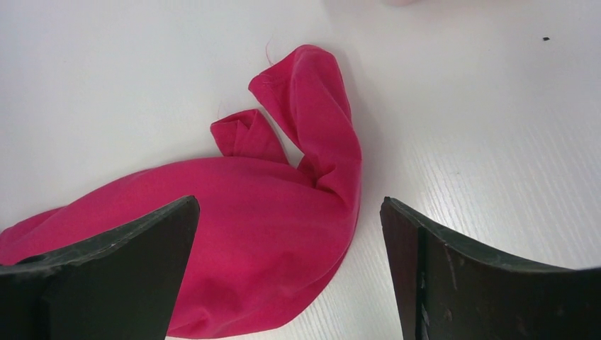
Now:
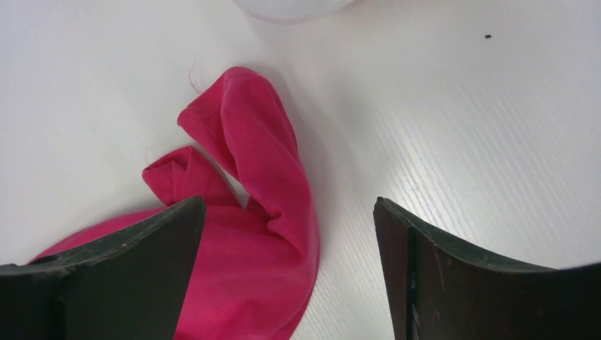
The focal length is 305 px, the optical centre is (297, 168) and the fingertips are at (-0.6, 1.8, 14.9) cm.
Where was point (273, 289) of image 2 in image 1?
[311, 241]
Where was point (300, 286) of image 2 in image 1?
[338, 240]
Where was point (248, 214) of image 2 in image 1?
[298, 172]
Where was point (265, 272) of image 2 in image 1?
[307, 222]
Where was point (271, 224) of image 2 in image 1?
[322, 178]
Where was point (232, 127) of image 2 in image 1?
[300, 91]
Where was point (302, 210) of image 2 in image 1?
[354, 167]
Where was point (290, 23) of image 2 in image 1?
[360, 12]
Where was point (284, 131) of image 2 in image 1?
[345, 103]
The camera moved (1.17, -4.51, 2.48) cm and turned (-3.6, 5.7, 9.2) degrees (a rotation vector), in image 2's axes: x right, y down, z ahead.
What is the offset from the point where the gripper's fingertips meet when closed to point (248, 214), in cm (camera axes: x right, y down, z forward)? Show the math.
Match in image 1: (298, 172)
Lens distortion: small
Without the rotation = (298, 172) rotated by (3.6, -5.7, -9.2) degrees = (267, 155)
Disparity in y = 155 − 214 = -59 px
Pixels from centre = 155 − 168 = -13 px
Depth = (focal length × move down − pixels from centre × move ahead) / disparity = (305 × (-4.51) − (-13) × 2.48) / (-59) = (-1375.55 − (-32.24)) / (-59) = -1343.31 / (-59) = 22.8 cm
Right of the camera = (x − centre x) × depth / focal length = (248 − 297) × 22.8 / 305 = -3.7 cm
Down from the camera = (y − centre y) × depth / focal length = (214 − 168) × 22.8 / 305 = 3.4 cm
Offset = (right, down, depth) − fingertips = (-3.7, 3.4, 22.8) − (-0.6, 1.8, 14.9) = (-3.1, 1.6, 7.9) cm
Between the fingers? no
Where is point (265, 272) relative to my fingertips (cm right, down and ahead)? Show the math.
Match in image 1: (307, 222)
Lens distortion: small
Without the rotation = (307, 222) rotated by (3.6, -5.7, -9.2) degrees = (284, 203)
Disparity in y = 203 − 272 = -69 px
Pixels from centre = 203 − 168 = 35 px
Depth = (focal length × move down − pixels from centre × move ahead) / disparity = (305 × (-4.51) − 35 × 2.48) / (-69) = (-1375.55 − 86.8) / (-69) = -1462.35 / (-69) = 21.2 cm
Right of the camera = (x − centre x) × depth / focal length = (265 − 297) × 21.2 / 305 = -2.2 cm
Down from the camera = (y − centre y) × depth / focal length = (272 − 168) × 21.2 / 305 = 7.2 cm
Offset = (right, down, depth) − fingertips = (-2.2, 7.2, 21.2) − (-0.6, 1.8, 14.9) = (-1.6, 5.4, 6.3) cm
Between the fingers? no
